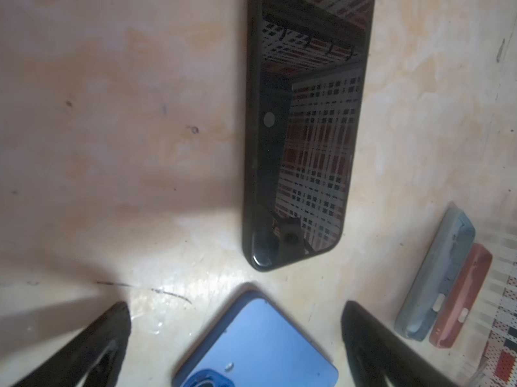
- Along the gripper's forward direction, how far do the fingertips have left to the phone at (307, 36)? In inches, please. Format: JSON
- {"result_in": 2.4}
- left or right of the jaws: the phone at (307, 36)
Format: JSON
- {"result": "right"}
